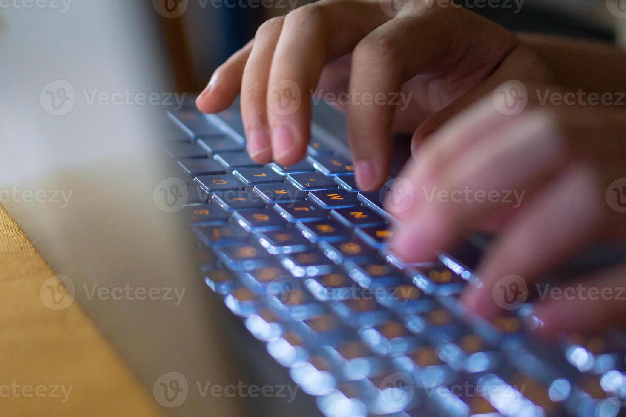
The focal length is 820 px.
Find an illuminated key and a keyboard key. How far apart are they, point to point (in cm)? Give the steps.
Illuminated key: pixel (243, 257), depth ≈ 22.7 cm
Keyboard key: pixel (389, 338), depth ≈ 20.8 cm
Gap in the image plane ≈ 4.3 cm
Depth gap = 22.7 − 20.8 = 1.9 cm
Total distance = √(gap in the image plane² + depth gap²) = √(4.3² + 1.9²) = 4.7 cm
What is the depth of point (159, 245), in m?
0.224
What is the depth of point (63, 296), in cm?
19.6
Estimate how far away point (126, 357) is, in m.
0.179
